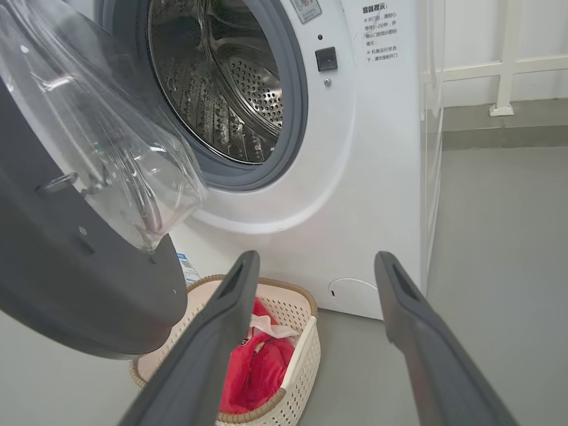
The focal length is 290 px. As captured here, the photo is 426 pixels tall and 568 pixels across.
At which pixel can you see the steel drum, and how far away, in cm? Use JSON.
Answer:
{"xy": [224, 77], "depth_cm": 68.0}

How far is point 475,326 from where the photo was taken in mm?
447

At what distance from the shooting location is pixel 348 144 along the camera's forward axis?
323mm

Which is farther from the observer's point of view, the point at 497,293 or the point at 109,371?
the point at 109,371

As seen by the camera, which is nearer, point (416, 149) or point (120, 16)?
point (416, 149)

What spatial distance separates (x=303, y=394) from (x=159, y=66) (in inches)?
21.99

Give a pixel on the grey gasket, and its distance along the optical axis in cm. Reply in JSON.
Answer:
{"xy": [292, 118], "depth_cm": 34.6}

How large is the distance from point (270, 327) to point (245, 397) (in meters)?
0.115

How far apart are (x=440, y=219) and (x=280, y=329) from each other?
45.6cm

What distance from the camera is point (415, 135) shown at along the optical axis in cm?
27.9

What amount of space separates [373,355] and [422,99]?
400mm

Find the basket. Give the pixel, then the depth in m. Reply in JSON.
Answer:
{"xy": [299, 349], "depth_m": 0.364}

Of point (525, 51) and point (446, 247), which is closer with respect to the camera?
point (446, 247)

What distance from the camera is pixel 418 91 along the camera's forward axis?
25.7cm

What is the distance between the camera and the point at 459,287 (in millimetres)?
514

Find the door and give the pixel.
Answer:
(17,248)

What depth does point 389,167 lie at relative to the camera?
312mm

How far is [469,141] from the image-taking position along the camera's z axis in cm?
83.4

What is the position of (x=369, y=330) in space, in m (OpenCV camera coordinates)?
(0.153, 0.209, 0.503)

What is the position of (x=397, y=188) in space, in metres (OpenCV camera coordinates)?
(0.131, -0.028, 0.322)

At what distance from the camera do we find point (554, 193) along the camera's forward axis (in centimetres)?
62.4
